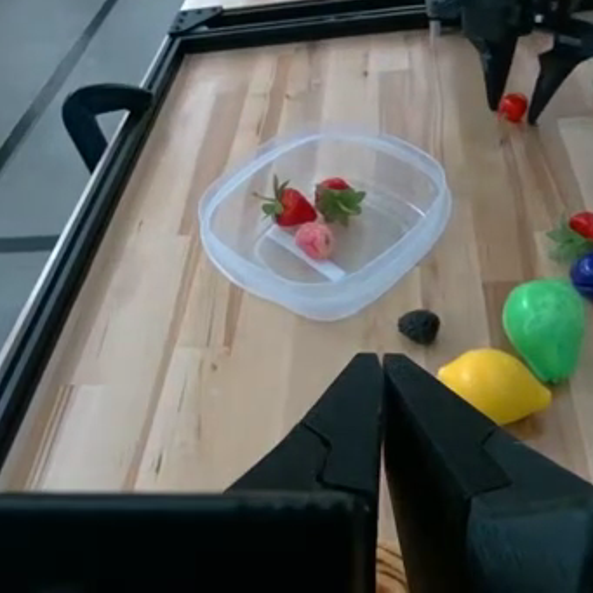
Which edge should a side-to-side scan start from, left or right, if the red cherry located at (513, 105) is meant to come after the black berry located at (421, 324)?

left

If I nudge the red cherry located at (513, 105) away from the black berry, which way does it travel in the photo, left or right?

right

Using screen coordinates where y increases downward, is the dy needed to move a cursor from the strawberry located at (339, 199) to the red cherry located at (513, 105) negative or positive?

negative

